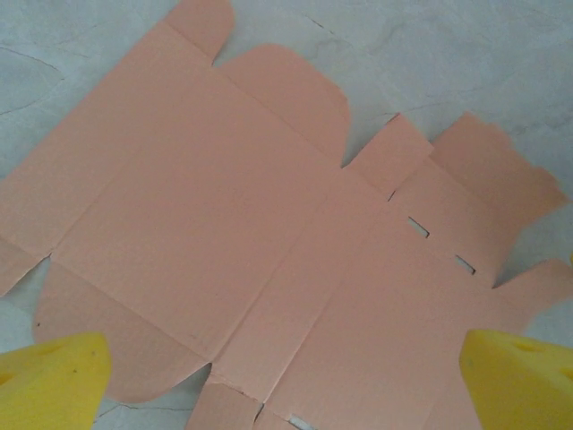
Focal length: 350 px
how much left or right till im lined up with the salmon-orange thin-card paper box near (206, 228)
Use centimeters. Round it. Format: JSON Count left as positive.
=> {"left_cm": 4}
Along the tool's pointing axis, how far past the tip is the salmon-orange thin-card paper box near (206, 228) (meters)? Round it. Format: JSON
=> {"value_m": 0.11}
